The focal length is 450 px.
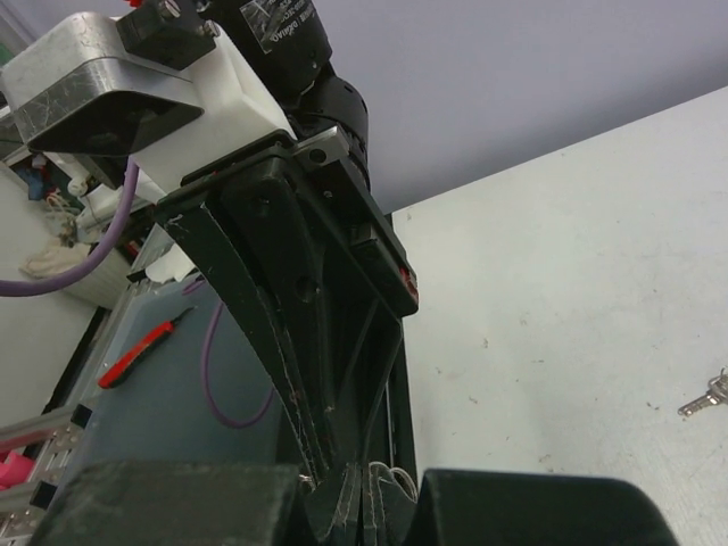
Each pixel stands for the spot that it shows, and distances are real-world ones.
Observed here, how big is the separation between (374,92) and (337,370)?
56.0 cm

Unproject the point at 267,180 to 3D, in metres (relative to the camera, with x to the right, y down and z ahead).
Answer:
(-0.029, -0.028, 0.139)

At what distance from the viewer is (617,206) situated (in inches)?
20.86

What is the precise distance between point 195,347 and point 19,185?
2.382m

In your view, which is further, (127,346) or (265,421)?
(127,346)

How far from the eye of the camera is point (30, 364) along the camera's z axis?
7.104 ft

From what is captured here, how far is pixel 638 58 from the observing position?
2.008ft

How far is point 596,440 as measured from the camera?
0.370m

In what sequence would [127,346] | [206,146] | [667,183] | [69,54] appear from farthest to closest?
[127,346] → [667,183] → [206,146] → [69,54]

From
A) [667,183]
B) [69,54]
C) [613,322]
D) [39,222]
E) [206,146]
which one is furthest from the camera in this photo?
[39,222]

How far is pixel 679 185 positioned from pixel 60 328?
272.7 centimetres

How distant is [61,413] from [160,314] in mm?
216

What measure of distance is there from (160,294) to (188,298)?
9.7cm

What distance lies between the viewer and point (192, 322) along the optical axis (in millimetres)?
760

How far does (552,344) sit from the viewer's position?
446mm

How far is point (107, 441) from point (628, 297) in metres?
0.706

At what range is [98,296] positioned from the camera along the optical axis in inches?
98.36

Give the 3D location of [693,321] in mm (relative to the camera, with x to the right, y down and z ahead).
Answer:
(300, 45, 401)

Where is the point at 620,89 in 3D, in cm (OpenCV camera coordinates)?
(37.4, -26.3, 64.0)

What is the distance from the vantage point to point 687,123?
573mm

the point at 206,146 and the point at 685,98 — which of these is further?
the point at 685,98

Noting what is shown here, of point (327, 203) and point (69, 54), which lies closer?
point (69, 54)

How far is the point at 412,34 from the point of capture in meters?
0.587
